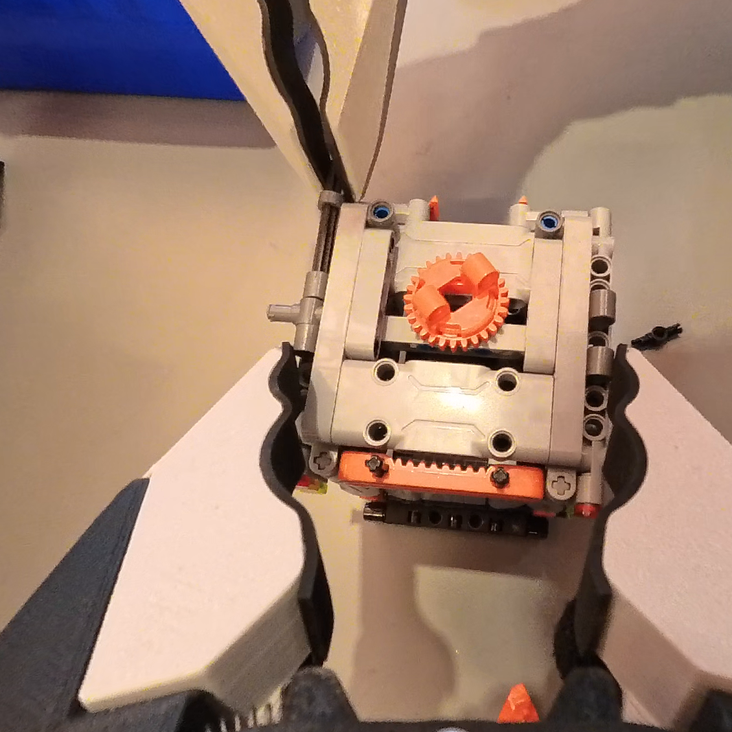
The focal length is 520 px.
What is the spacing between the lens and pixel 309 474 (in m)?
0.146

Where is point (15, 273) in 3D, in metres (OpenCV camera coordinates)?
(-0.174, -0.046, 0.312)

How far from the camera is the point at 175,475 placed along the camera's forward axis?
95 mm

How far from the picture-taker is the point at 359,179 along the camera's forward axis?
163 millimetres

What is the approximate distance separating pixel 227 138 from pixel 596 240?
0.238m

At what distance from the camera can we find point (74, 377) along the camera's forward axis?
284 mm

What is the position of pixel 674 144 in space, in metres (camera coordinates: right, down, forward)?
(0.166, -0.118, 0.261)

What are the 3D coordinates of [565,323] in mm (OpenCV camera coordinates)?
(55, -11, 133)

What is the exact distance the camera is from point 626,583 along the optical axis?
6.3 cm

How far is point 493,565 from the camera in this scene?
0.211 metres

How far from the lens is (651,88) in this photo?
0.275 meters

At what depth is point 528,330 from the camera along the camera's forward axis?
135 mm

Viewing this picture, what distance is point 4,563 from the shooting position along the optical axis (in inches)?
10.13
